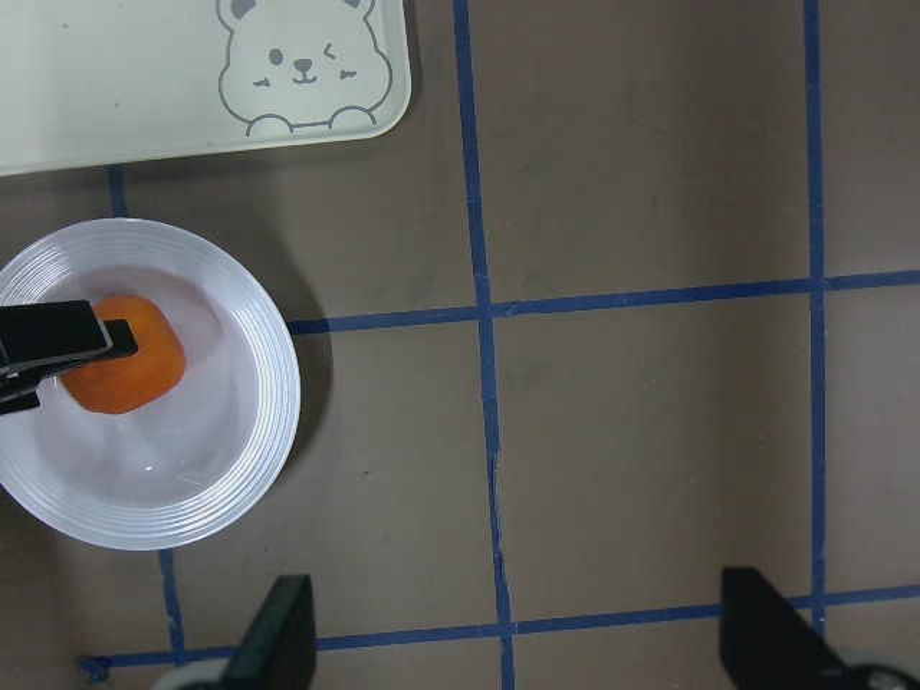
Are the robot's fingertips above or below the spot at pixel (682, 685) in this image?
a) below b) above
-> b) above
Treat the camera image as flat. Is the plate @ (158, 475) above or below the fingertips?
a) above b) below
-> a) above
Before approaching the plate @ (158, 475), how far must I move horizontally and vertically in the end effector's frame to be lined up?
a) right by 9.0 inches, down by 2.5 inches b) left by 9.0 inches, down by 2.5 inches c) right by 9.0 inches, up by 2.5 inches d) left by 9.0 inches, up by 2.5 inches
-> b) left by 9.0 inches, down by 2.5 inches
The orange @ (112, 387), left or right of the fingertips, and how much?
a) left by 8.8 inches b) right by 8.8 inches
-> a) left by 8.8 inches
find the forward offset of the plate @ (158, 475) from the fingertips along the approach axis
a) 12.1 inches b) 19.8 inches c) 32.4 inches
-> a) 12.1 inches
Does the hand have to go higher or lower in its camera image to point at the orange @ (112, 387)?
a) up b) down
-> a) up
